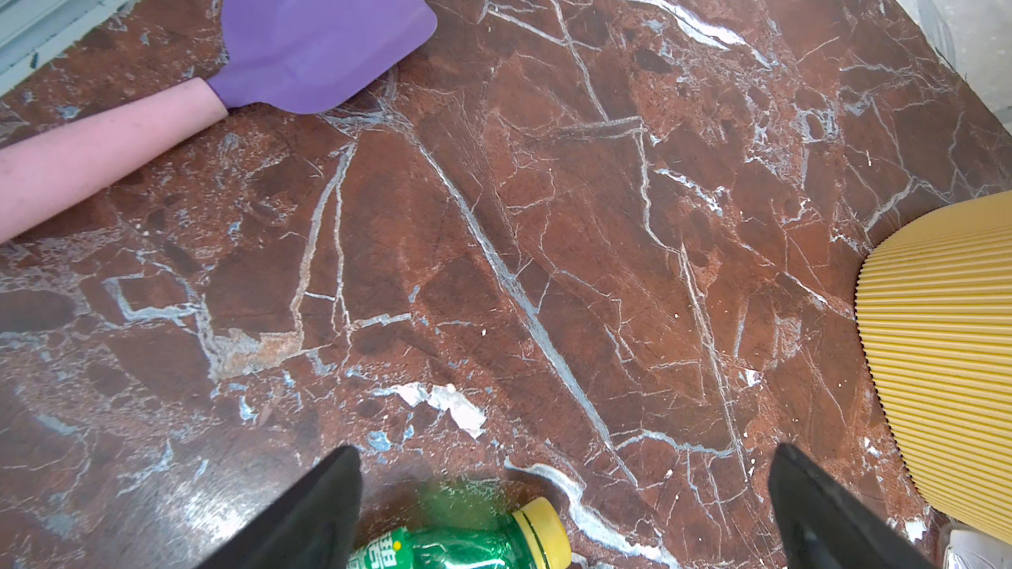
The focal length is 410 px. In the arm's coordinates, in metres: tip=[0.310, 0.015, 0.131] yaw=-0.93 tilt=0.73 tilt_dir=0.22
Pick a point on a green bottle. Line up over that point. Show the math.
Green bottle: pixel (442, 564)
Going straight down, the gripper lands at: (476, 391)
Offset right in the picture ≈ -0.015 m
Offset up in the picture ≈ -0.061 m
Picture right, in the arm's axes = (cos(yaw), sin(yaw)) = (cos(-0.93), sin(-0.93)) = (0.598, -0.802)
Picture up, in the arm's axes = (-sin(yaw), cos(yaw)) = (0.802, 0.598)
Move = offset right · picture right + offset up · picture up = -0.015 · (0.598, -0.802) + (-0.061) · (0.802, 0.598) = (-0.058, -0.024) m
New position = tip + move = (0.310, 0.015) + (-0.058, -0.024) = (0.252, -0.009) m
Length of the move = √((-0.058)² + (-0.024)²) = 0.063 m
Lined up before the move (within 0.02 m)? 0.063 ≥ 0.02, so no
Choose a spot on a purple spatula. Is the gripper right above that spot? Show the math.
Purple spatula: pixel (324, 14)
Going straight down, the gripper lands at: (476, 391)
Offset right in the picture ≈ -0.080 m
Offset up in the picture ≈ 0.166 m
Picture right, in the arm's axes = (cos(yaw), sin(yaw)) = (cos(-0.93), sin(-0.93)) = (0.598, -0.802)
Picture up, in the arm's axes = (-sin(yaw), cos(yaw)) = (0.802, 0.598)
Move = offset right · picture right + offset up · picture up = -0.080 · (0.598, -0.802) + 0.166 · (0.802, 0.598) = (0.085, 0.163) m
New position = tip + move = (0.310, 0.015) + (0.085, 0.163) = (0.395, 0.178) m
Length of the move = √(0.085² + 0.163²) = 0.184 m
Lined up (within 0.02 m)? 0.184 ≥ 0.02, so no
